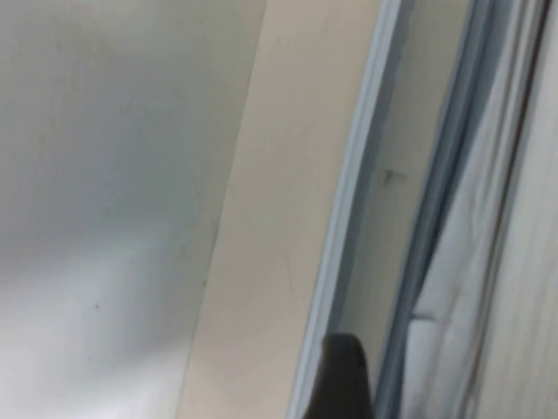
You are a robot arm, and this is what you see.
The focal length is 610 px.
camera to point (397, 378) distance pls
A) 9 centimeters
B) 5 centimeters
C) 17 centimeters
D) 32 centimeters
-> C) 17 centimeters
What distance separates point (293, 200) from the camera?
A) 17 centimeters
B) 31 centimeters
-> A) 17 centimeters
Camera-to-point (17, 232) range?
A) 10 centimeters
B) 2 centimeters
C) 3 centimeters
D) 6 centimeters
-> A) 10 centimeters
